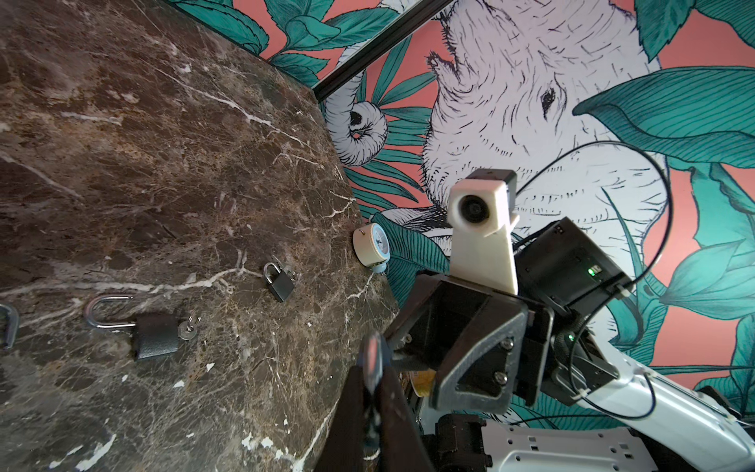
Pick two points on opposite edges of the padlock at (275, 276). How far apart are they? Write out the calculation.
Actual size ≈ 5.2 cm
Edges: (266, 264), (289, 296)
Apparent size = √((289 - 266)² + (296 - 264)²) = 39 px
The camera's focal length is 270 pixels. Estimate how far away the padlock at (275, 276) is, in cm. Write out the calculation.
Distance from the camera = focal length × actual size / apparent size = 270 × 5.2 / 39 = 36.0 cm
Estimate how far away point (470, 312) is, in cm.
18.9
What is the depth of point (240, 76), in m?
0.47
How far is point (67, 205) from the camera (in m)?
0.21
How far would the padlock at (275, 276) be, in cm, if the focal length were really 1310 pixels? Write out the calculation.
Distance from the camera = focal length × actual size / apparent size = 1310 × 5.2 / 39 = 174.7 cm
